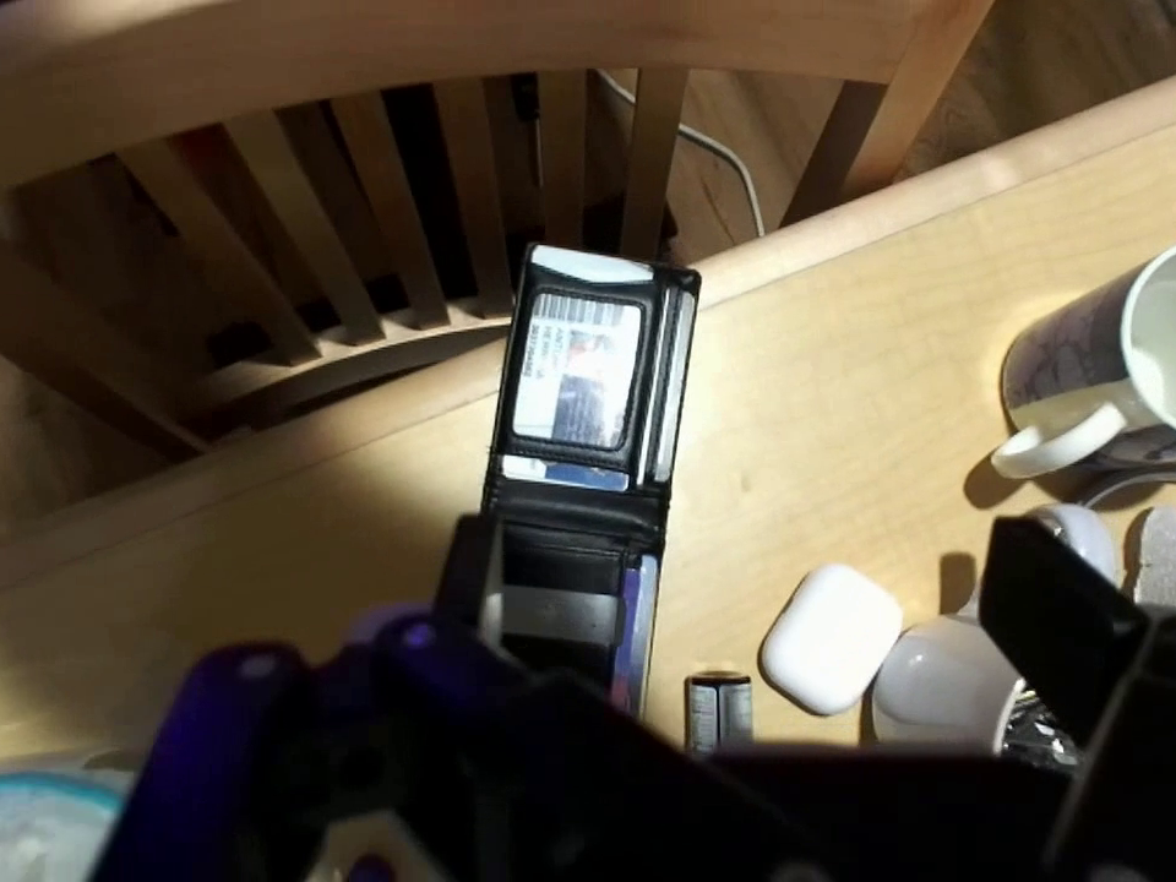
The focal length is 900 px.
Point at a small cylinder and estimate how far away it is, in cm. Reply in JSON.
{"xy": [719, 711], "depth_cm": 37.1}
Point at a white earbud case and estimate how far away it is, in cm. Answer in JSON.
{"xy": [833, 638], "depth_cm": 38.7}
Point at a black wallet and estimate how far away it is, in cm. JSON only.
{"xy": [577, 502], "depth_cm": 38.6}
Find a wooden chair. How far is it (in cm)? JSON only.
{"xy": [369, 50], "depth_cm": 34.9}
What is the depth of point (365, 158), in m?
0.429
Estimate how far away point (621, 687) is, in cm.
36.7
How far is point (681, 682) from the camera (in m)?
0.394
